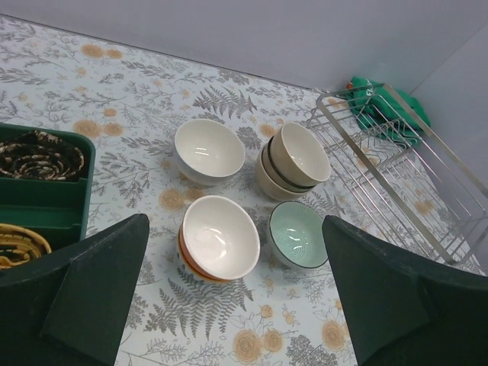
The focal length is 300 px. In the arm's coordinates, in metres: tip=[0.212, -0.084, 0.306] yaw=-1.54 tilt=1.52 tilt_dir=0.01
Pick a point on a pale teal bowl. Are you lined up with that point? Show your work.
Pale teal bowl: pixel (295, 238)
Where the gripper would land if it went straight down: (141, 328)
Gap right in the image ≈ 0.216 m
Gap up in the image ≈ 0.152 m
Image right, in the arm's axes = (cos(yaw), sin(yaw)) = (cos(-1.54), sin(-1.54)) = (0.031, -1.000)
Image up, in the arm's axes = (-sin(yaw), cos(yaw)) = (1.000, 0.031)
Move = gap right * image right + gap up * image up = 0.216 * (0.031, -1.000) + 0.152 * (1.000, 0.031) = (0.159, -0.211) m
Target = tip + move = (0.212, -0.084) + (0.159, -0.211) = (0.371, -0.295) m
Length of the move = sqrt(0.159^2 + (-0.211)^2) = 0.264 m
Lined up (within 0.02 m)? 0.264 >= 0.02, so no
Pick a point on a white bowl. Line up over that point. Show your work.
White bowl: pixel (209, 150)
Where the gripper would land if it went straight down: (141, 328)
Gap right in the image ≈ 0.056 m
Gap up in the image ≈ 0.286 m
Image right, in the arm's axes = (cos(yaw), sin(yaw)) = (cos(-1.54), sin(-1.54)) = (0.031, -1.000)
Image up, in the arm's axes = (-sin(yaw), cos(yaw)) = (1.000, 0.031)
Move = gap right * image right + gap up * image up = 0.056 * (0.031, -1.000) + 0.286 * (1.000, 0.031) = (0.288, -0.047) m
Target = tip + move = (0.212, -0.084) + (0.288, -0.047) = (0.500, -0.131) m
Length of the move = sqrt(0.288^2 + (-0.047)^2) = 0.292 m
Lined up already (within 0.02 m)? 0.292 >= 0.02, so no
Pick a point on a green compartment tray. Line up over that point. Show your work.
Green compartment tray: pixel (51, 209)
Where the gripper would land if it went straight down: (141, 328)
Gap right in the image ≈ -0.144 m
Gap up in the image ≈ 0.132 m
Image right, in the arm's axes = (cos(yaw), sin(yaw)) = (cos(-1.54), sin(-1.54)) = (0.031, -1.000)
Image up, in the arm's axes = (-sin(yaw), cos(yaw)) = (1.000, 0.031)
Move = gap right * image right + gap up * image up = -0.144 * (0.031, -1.000) + 0.132 * (1.000, 0.031) = (0.128, 0.148) m
Target = tip + move = (0.212, -0.084) + (0.128, 0.148) = (0.340, 0.064) m
Length of the move = sqrt(0.128^2 + 0.148^2) = 0.196 m
Lined up already (within 0.02 m)? 0.196 >= 0.02, so no
